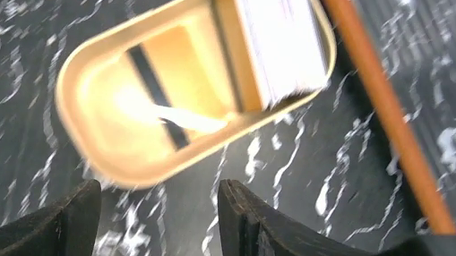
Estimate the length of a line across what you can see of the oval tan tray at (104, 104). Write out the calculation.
Real size ≈ 10.2 cm
Opposite edges: (144, 13), (212, 153)
Size in pixels = √((212 − 144)² + (153 − 13)²) = 156 px
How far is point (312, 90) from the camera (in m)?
0.230
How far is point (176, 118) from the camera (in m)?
0.271
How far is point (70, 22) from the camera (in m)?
0.262
